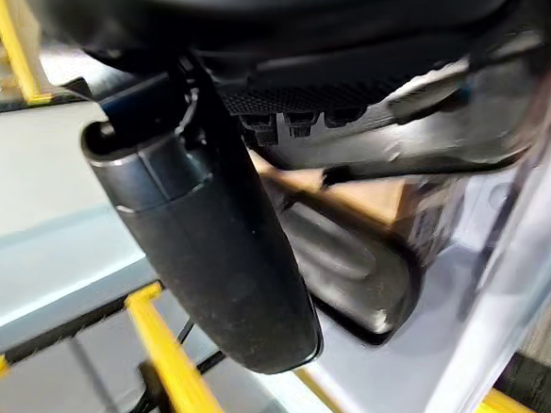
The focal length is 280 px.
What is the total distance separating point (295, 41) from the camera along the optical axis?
4.9 cm

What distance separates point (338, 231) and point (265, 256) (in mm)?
266

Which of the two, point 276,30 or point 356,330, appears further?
point 356,330

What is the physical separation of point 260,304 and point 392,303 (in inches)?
10.45

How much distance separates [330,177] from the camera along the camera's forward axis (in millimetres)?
306

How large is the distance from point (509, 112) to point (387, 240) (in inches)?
5.95

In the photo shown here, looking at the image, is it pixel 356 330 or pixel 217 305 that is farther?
pixel 356 330

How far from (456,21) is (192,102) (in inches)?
1.80

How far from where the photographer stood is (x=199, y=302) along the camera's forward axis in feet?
0.205

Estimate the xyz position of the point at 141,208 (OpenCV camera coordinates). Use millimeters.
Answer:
(-25, 0, 53)

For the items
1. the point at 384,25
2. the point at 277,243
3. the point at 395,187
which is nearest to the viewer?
the point at 384,25

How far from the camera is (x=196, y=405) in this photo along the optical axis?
59.1 centimetres

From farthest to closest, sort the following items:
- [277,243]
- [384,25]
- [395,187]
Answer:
[395,187] → [277,243] → [384,25]

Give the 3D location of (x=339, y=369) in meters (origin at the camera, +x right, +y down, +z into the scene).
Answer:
(0.073, 0.187, 0.319)

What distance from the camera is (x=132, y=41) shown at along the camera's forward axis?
4.6 cm

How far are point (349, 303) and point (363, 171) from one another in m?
0.153

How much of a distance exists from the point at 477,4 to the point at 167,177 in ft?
0.194

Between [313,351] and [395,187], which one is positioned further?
[395,187]

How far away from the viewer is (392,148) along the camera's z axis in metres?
0.241

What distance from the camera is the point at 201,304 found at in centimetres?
6.3

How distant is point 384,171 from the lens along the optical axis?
258 mm

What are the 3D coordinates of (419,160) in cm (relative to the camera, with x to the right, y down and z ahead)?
(11.6, -3.7, 23.1)

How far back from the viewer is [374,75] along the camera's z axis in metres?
0.057
